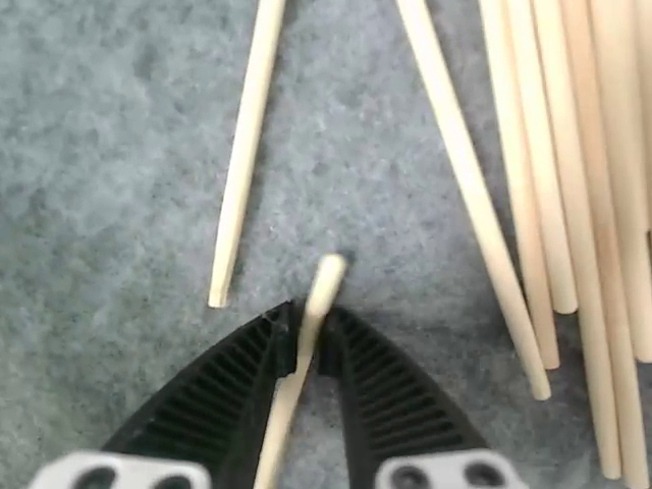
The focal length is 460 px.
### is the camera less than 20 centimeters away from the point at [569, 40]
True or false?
True

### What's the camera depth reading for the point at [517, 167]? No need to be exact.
The point at [517, 167] appears at a camera distance of 11 centimeters.

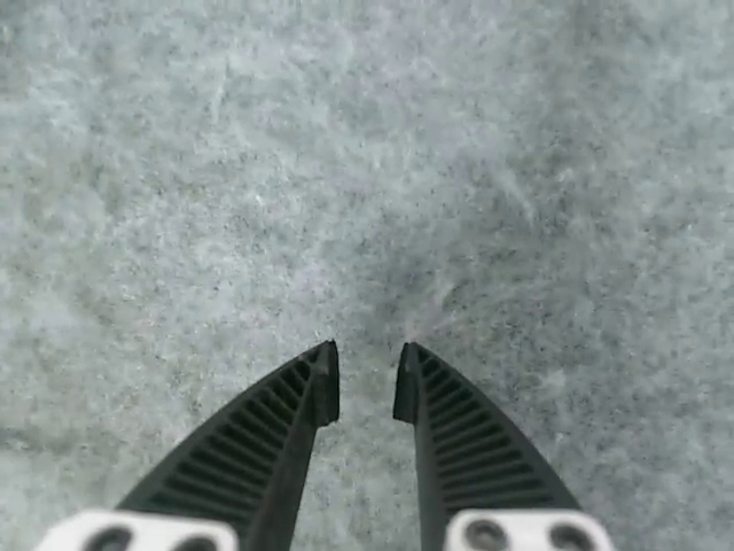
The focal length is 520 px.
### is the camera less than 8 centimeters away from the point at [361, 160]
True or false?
False

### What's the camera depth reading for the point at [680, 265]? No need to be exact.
The point at [680, 265] appears at a camera distance of 15 centimeters.

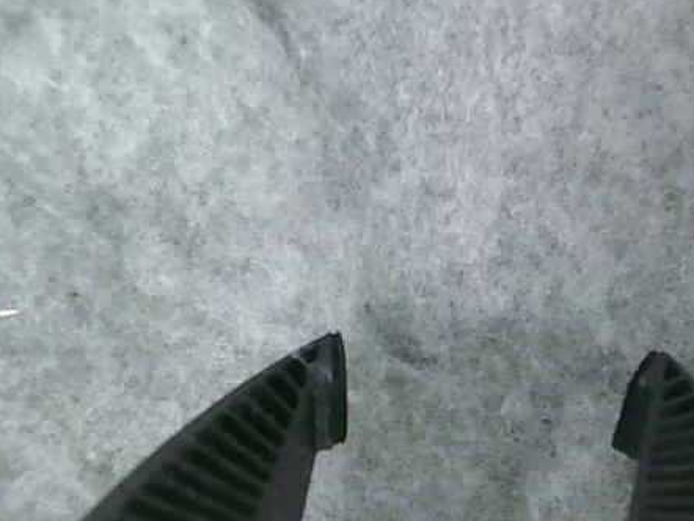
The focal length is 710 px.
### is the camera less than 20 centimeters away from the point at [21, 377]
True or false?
True

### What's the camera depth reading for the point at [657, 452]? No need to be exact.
The point at [657, 452] appears at a camera distance of 10 centimeters.

